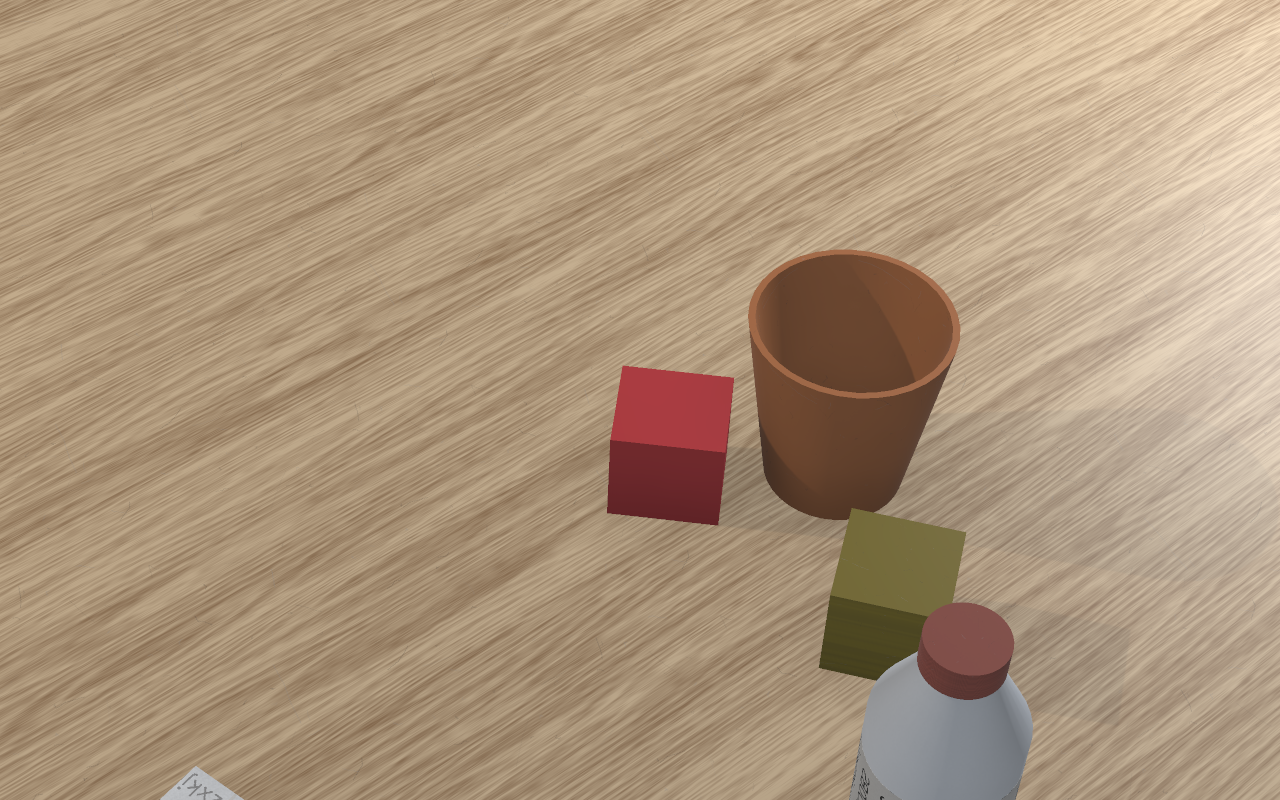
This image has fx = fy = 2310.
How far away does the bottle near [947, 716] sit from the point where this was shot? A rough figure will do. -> 755 mm.
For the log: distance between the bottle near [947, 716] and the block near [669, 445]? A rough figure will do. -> 221 mm.
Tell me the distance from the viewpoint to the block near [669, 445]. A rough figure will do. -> 939 mm.
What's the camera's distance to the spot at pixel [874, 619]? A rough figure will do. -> 891 mm.
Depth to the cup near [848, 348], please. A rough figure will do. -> 989 mm.
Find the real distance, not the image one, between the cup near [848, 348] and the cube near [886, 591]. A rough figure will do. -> 138 mm.
